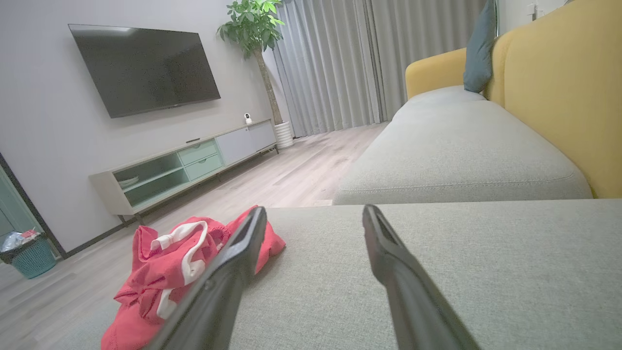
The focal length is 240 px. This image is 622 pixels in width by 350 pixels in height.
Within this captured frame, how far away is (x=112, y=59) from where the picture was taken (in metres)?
1.91

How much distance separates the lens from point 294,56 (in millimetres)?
3732

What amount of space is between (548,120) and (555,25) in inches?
10.39

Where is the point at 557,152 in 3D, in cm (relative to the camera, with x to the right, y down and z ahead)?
(56.4, -9.7, 52.4)

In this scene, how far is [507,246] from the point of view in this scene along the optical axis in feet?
0.84

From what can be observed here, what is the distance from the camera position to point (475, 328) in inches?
7.31

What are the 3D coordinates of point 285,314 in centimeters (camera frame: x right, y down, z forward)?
(-2.8, 12.9, 25.6)

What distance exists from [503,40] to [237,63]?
9.740ft

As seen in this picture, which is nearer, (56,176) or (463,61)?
(56,176)

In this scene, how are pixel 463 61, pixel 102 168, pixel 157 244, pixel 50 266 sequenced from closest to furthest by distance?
pixel 157 244 → pixel 50 266 → pixel 102 168 → pixel 463 61

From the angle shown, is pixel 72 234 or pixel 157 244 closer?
pixel 157 244

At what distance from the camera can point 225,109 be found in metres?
3.00

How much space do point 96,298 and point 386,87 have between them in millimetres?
3657

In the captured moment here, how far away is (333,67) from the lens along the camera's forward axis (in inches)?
139.42

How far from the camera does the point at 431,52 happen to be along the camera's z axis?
2.96 metres

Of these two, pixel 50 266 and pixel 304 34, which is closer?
pixel 50 266

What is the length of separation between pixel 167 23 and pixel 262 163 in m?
1.73

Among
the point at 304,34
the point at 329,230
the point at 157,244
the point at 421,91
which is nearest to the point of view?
the point at 157,244

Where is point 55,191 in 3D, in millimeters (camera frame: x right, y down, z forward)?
(-1842, -24, 1645)

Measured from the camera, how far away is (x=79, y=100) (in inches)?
69.87

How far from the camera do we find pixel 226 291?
7.1 cm

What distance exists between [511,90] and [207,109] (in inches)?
109.17

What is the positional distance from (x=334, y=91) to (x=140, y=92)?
255.6cm
